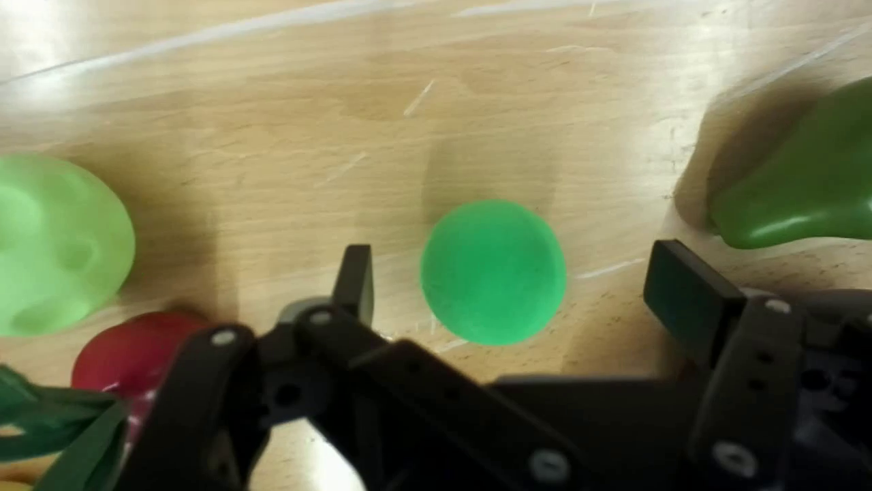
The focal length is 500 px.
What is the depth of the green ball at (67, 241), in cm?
17.7
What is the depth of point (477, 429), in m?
0.074
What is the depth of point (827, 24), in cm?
20.9
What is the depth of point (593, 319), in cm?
25.4
